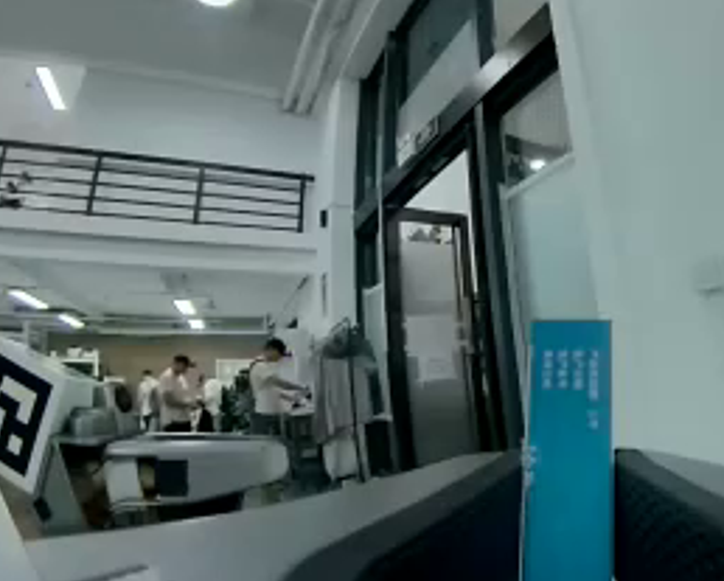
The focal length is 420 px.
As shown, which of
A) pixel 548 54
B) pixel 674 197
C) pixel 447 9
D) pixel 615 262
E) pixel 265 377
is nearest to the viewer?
pixel 674 197

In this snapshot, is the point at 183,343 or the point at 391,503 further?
the point at 183,343

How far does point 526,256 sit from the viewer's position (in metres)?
1.981

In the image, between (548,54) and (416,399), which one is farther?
(416,399)

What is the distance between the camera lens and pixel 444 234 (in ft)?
12.122

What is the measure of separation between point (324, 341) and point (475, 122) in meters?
1.972

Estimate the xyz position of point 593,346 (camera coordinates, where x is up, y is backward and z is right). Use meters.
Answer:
(-0.016, -0.096, 0.057)

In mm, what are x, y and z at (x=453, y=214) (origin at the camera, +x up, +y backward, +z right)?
(640, -3532, 739)

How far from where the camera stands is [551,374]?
0.098 m

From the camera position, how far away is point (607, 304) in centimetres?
104.6

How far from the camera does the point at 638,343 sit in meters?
0.950

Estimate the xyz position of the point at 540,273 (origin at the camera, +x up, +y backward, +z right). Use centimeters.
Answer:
(7.1, -187.0, 81.6)

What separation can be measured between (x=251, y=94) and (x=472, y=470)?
6333mm

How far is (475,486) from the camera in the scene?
89 mm

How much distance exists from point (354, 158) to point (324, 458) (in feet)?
10.304

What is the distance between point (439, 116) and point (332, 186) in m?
2.190

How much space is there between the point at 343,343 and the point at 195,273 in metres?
3.322

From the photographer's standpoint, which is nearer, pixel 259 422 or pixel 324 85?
pixel 259 422

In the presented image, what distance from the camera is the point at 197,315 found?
6.533 m

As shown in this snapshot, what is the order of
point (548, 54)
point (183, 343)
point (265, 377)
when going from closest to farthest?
point (548, 54), point (265, 377), point (183, 343)

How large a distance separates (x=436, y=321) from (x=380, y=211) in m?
1.112

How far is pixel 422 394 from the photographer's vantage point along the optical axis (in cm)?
339.0

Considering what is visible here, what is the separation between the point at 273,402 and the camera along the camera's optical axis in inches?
162.74
